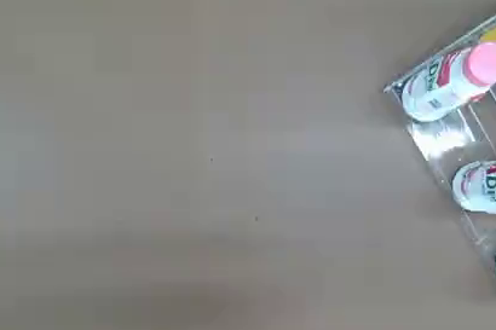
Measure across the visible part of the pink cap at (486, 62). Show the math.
Real span ≈ 4.0 cm
Edges: (486, 42), (486, 86)
Span in the image = 86 - 42 = 44 px
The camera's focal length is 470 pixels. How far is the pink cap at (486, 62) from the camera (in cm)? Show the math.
Depth = focal length · real span / span in the image = 470 · 4.0 / 44 = 42.7 cm
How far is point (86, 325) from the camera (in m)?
0.66
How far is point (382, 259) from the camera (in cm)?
65.4
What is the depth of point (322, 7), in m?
0.63
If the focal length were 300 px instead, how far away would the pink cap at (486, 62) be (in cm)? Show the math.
Depth = focal length · real span / span in the image = 300 · 4.0 / 44 = 27.3 cm
